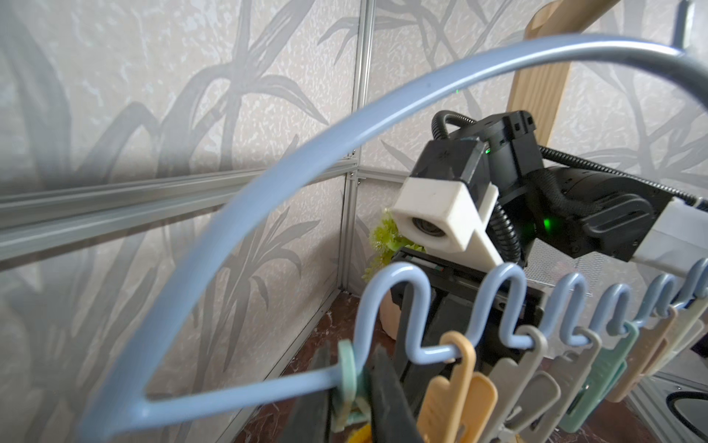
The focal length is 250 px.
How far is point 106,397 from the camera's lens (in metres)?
0.056

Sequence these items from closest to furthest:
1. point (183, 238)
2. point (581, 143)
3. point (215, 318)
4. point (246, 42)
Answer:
point (183, 238)
point (246, 42)
point (215, 318)
point (581, 143)

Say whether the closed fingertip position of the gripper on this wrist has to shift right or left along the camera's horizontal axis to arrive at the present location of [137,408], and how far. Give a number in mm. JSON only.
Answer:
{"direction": "left", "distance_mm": 51}

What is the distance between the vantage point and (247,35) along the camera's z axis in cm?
33.3

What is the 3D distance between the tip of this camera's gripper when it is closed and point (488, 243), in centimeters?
9.1

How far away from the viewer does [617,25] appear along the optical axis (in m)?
0.505

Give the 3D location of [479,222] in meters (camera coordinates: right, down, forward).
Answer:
(0.064, 0.001, 0.124)

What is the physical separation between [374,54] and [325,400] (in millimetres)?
767

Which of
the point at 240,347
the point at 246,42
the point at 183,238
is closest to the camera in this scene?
the point at 183,238

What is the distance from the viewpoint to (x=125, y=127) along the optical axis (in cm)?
22.6

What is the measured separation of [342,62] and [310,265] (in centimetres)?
47.4

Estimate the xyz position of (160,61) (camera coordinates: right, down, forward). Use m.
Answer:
(-0.189, -0.146, 0.243)

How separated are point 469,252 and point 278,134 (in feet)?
1.256

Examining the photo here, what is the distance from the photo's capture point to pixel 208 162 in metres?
0.313

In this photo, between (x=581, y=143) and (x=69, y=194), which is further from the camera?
(x=581, y=143)

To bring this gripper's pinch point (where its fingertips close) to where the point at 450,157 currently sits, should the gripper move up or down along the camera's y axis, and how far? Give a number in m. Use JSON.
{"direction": "up", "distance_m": 0.079}

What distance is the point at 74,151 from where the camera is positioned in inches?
7.78

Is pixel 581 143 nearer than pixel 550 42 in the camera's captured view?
No

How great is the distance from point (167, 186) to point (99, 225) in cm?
5.7

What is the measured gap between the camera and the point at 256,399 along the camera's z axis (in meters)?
0.076

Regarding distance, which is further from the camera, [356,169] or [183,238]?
[356,169]

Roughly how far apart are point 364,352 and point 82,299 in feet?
0.925

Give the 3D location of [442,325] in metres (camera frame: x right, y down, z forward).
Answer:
(0.052, 0.057, 0.144)

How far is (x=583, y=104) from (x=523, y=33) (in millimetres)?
201

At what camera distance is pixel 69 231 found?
171 mm

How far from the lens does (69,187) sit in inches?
7.83

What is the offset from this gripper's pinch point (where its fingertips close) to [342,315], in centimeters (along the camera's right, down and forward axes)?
(-3.0, 19.8, 59.7)
